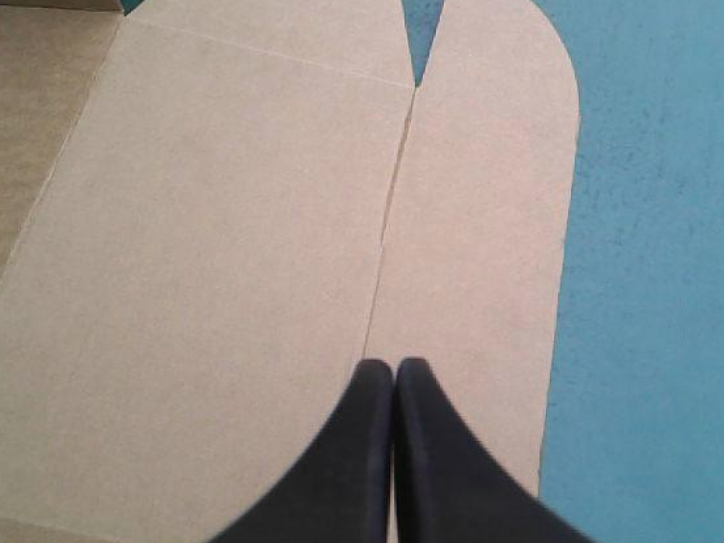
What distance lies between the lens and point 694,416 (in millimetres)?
329

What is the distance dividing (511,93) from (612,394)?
18.4cm

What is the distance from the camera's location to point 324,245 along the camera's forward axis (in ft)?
1.080

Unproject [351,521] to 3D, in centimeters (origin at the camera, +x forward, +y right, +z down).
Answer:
(7.2, -0.1, 2.7)

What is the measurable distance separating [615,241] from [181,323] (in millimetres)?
237

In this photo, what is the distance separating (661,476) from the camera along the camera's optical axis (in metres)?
0.320

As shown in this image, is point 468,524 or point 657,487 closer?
point 468,524

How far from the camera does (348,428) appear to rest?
94mm

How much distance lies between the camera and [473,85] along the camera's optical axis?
386 millimetres

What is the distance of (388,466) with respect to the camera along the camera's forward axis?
0.097 m

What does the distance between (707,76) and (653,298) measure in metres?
0.159

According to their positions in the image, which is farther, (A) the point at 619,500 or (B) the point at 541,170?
(B) the point at 541,170

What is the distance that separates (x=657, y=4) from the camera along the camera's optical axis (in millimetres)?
420

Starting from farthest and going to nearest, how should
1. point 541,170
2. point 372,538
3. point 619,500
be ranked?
point 541,170 > point 619,500 > point 372,538

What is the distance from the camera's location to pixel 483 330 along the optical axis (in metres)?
0.331

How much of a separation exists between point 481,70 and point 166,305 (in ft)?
0.763

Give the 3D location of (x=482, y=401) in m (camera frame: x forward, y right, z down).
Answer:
(0.319, 0.059, 0.063)

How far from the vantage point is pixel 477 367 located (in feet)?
1.062

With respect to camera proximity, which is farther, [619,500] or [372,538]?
[619,500]

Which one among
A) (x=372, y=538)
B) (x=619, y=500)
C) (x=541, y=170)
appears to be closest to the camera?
(x=372, y=538)

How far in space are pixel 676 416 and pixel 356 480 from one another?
0.299 m

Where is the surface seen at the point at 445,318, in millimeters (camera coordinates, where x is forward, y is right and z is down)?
(328, 42, 24)
